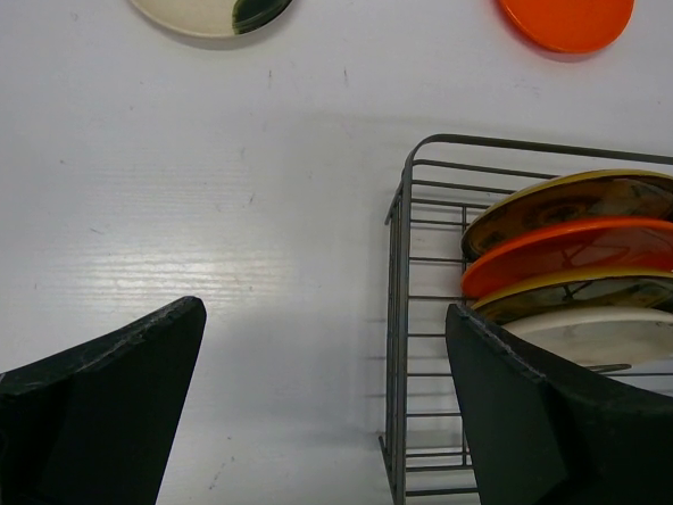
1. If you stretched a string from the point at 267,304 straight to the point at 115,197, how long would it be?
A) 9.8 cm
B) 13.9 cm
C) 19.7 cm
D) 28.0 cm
B) 13.9 cm
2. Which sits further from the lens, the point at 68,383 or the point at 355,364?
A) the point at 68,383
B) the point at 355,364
B) the point at 355,364
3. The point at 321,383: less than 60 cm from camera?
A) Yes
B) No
A) Yes
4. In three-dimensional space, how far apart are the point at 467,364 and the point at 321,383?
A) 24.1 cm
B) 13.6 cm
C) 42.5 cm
A) 24.1 cm
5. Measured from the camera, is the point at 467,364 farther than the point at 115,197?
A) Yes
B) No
B) No
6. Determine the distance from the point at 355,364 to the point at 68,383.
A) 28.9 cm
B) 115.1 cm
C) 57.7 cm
A) 28.9 cm
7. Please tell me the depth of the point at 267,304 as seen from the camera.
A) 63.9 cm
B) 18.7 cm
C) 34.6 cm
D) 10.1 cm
C) 34.6 cm
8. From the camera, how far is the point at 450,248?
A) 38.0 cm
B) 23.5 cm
A) 38.0 cm
